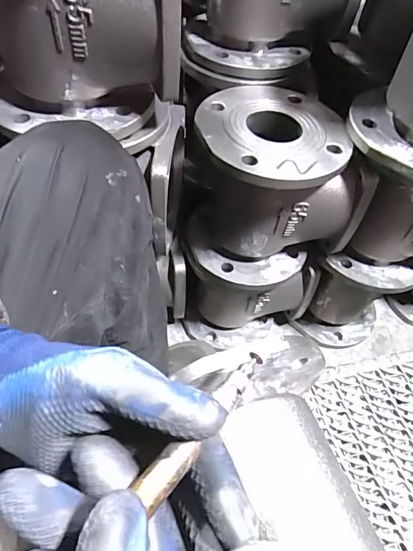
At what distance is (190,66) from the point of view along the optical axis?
52.9 centimetres

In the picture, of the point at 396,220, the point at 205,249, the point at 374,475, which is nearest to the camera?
the point at 374,475

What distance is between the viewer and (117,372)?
0.678 feet

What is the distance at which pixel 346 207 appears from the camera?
507mm

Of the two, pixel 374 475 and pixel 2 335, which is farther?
pixel 374 475

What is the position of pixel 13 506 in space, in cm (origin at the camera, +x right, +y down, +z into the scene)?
(-8.6, 10.3, 18.4)

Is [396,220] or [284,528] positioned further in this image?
[396,220]

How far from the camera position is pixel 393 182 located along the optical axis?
48.2 centimetres

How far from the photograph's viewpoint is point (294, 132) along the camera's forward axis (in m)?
0.461

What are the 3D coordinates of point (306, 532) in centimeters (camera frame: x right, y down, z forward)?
(6.3, 16.2, 26.1)

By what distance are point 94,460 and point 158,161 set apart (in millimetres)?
319

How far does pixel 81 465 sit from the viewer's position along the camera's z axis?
0.676 feet

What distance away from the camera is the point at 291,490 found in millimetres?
277

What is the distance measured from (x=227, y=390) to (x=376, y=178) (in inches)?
13.41

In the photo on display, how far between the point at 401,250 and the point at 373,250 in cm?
3.5

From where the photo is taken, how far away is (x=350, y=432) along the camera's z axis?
463 millimetres

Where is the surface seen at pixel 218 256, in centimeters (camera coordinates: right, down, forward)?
(1.7, -2.7, 58.1)

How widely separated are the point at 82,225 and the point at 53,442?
0.164 metres

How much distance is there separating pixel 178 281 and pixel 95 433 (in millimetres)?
419

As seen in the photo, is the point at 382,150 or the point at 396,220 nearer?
the point at 382,150

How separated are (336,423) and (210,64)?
45.9cm

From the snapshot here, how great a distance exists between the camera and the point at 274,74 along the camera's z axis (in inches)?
20.82

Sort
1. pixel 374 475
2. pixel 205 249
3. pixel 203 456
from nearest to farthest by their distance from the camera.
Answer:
pixel 203 456
pixel 374 475
pixel 205 249
